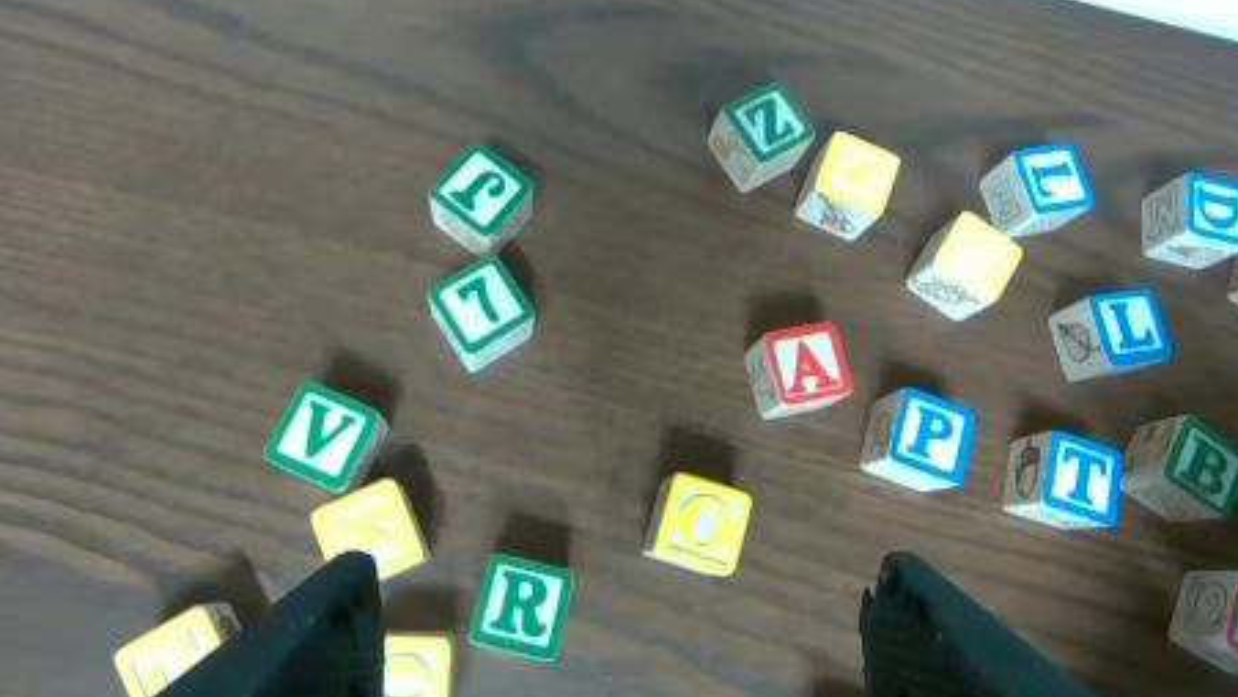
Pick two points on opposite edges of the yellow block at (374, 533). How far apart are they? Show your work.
Real span ≈ 3.2 cm
Opposite edges: (324, 556), (414, 516)
Apparent span = √((414 - 324)² + (556 - 516)²) = 98 px
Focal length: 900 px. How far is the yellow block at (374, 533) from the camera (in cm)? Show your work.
Depth = focal length × real span / apparent span = 900 × 3.2 / 98 = 29.4 cm
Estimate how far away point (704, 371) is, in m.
0.365
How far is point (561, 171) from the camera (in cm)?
38.3
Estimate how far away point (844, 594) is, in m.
0.344
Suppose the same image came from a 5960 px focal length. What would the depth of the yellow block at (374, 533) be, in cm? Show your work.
Depth = focal length × real span / apparent span = 5960 × 3.2 / 98 = 194.6 cm
